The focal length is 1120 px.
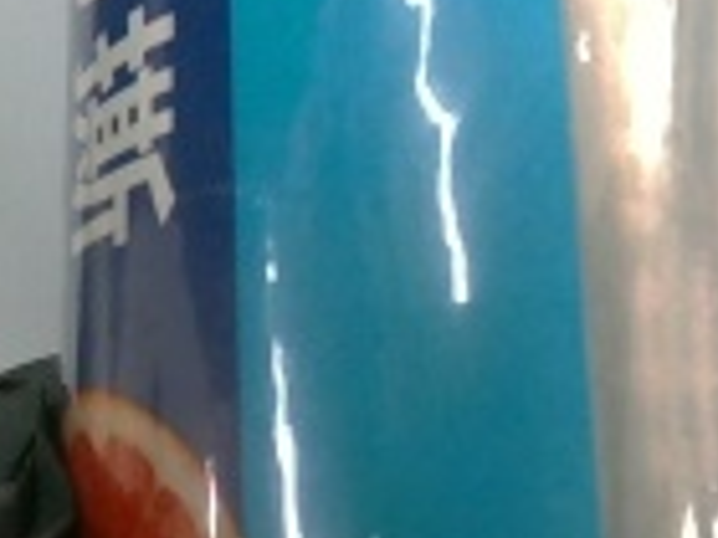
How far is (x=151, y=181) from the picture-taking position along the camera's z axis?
0.243 feet

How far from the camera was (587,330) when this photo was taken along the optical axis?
0.215 ft

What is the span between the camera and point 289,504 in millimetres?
66

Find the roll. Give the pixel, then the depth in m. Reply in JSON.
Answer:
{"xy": [459, 525], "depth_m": 0.064}

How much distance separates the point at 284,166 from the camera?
0.07 meters

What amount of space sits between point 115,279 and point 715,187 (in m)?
0.04

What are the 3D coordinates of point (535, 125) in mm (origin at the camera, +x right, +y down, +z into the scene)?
(10, -8, 68)

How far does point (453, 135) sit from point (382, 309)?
1.1 centimetres

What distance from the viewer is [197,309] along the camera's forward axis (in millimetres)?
71

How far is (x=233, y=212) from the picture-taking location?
0.232 feet

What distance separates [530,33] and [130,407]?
0.113ft

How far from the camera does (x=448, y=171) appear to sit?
68 millimetres

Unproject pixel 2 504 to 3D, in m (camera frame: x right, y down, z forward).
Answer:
(-0.024, 0.016, 0.073)

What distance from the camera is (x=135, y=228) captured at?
0.244ft
